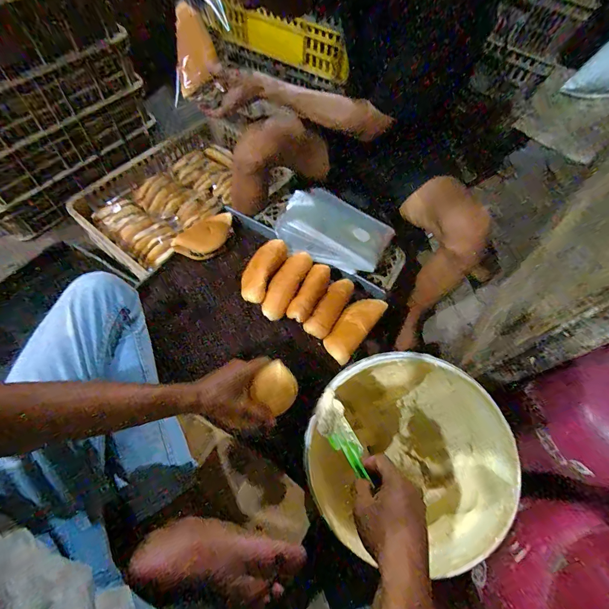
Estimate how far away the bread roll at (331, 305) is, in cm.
70.0
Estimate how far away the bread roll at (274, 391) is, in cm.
51.4
